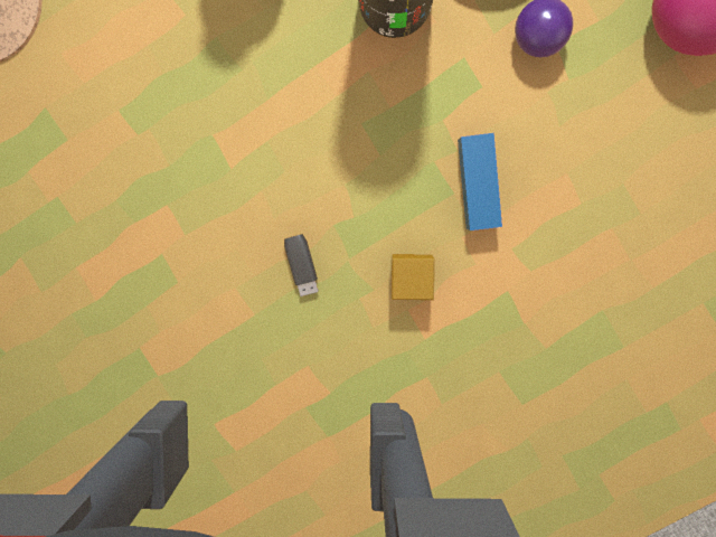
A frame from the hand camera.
To point the jaws dead-on at the ball at (686, 25), how much should they move horizontally and vertically in the gripper's frame?

Right: 22.8 cm, up: 17.2 cm.

Would you say the plug at (301, 264) is less than 20 cm from the gripper's fingertips? Write 1 for yes and 0 for no.

0

How far away from the fingertips is the ball at (544, 27)?

About 33.6 cm.

how far sideways is the block at (480, 181) from the tool tip

Right: 10.8 cm.

Give the depth of the block at (480, 181) relative to the camera.

About 41.0 cm.

I need to line up with the cube at (413, 276). How far sideways?

Right: 6.1 cm.

